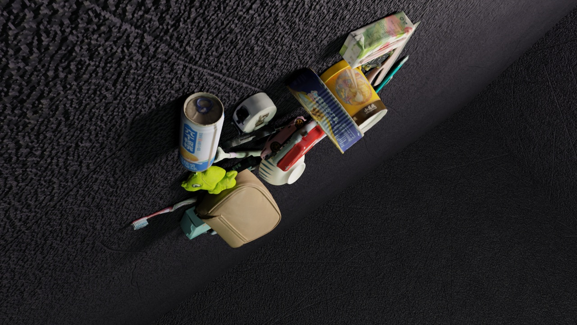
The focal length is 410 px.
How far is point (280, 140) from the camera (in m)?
0.826
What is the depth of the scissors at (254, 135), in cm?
73.3
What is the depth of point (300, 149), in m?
0.829
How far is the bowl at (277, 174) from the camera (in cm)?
93.3
